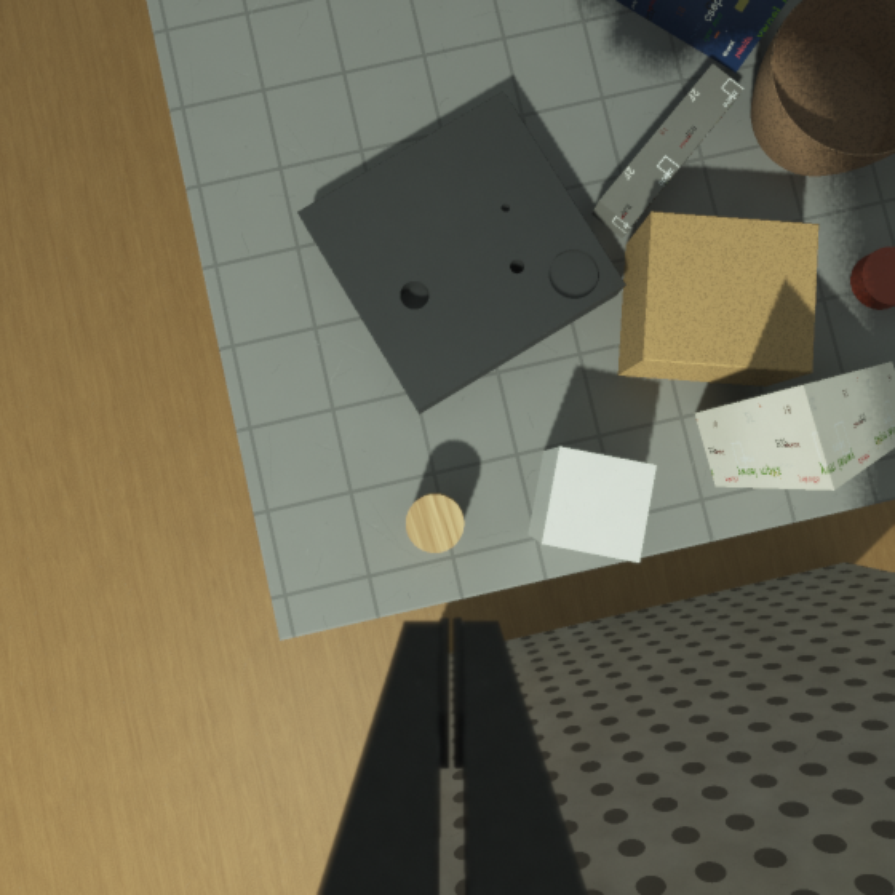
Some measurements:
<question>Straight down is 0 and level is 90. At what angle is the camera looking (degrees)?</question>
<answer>3</answer>
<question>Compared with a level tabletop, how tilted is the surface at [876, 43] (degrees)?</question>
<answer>73</answer>
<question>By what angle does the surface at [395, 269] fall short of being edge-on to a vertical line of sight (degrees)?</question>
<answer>90</answer>
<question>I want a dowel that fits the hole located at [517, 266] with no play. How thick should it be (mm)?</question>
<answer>9</answer>
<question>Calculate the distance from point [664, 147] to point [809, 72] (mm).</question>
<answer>115</answer>
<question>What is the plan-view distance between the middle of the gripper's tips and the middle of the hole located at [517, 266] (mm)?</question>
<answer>163</answer>
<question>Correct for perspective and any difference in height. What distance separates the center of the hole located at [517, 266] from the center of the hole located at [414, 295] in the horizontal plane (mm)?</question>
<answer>65</answer>
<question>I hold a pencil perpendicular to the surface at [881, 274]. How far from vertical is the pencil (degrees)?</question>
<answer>0</answer>
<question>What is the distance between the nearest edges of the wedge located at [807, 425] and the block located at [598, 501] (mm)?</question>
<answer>52</answer>
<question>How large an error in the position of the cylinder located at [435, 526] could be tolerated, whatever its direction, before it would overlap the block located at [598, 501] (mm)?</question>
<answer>43</answer>
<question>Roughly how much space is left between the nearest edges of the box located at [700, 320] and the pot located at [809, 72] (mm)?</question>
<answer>47</answer>
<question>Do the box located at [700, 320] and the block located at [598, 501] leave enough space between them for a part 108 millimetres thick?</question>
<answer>no</answer>
